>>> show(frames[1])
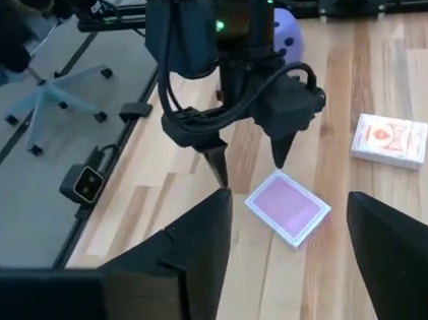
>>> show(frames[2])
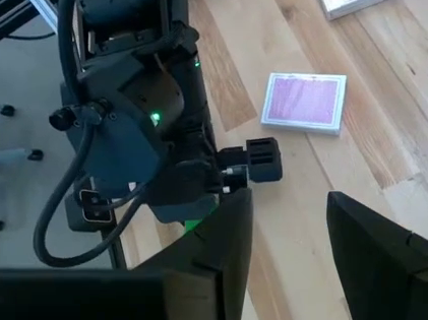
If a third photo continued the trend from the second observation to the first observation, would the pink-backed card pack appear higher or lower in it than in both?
Lower
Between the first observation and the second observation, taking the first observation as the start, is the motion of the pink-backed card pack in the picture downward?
No
